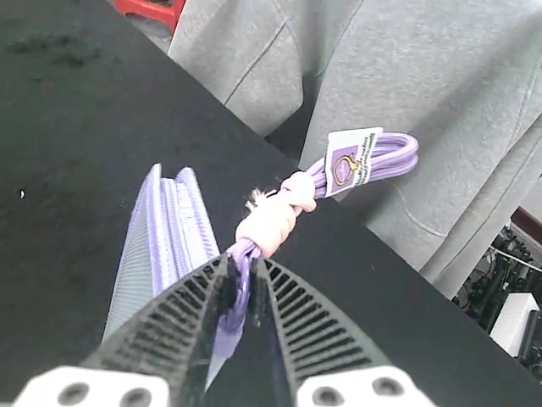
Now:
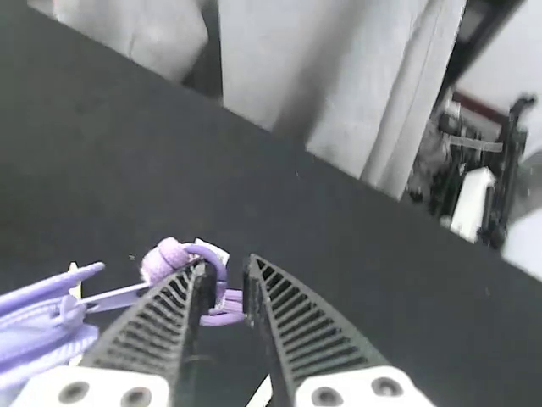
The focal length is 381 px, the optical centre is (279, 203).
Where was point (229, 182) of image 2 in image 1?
[336, 269]
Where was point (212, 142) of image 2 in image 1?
[329, 223]
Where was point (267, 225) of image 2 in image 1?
[364, 326]
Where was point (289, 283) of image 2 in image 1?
on the gripper
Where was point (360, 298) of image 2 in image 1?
out of view
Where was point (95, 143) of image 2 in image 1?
[228, 193]
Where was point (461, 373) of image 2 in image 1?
out of view
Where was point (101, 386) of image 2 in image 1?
on the gripper
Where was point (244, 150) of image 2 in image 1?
[356, 241]
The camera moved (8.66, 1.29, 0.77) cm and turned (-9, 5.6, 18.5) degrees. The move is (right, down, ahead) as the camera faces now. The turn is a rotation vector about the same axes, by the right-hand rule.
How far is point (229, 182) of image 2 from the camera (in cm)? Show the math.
Match in image 1: (336, 269)
Lens distortion: small
With the camera's turn undone = (336, 269) rotated by (9, -5.6, -18.5) degrees = (307, 194)
Parallax in x = 307 - 229 = 78 px
Pixels from centre = 307 - 279 = 28 px
Depth = (focal length × move right - pixels from centre × move ahead) / parallax = (381 × 8.66 - 28 × 0.77) / 78 = (3299.46 - 21.56) / 78 = 3277.9 / 78 = 42.0 cm
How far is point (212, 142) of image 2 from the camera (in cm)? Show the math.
Match in image 1: (329, 223)
Lens distortion: small
With the camera's turn undone = (329, 223) rotated by (9, -5.6, -18.5) degrees = (286, 153)
Parallax in x = 286 - 212 = 74 px
Pixels from centre = 286 - 279 = 7 px
Depth = (focal length × move right - pixels from centre × move ahead) / parallax = (381 × 8.66 - 7 × 0.77) / 74 = (3299.46 - 5.39) / 74 = 3294.07 / 74 = 44.5 cm
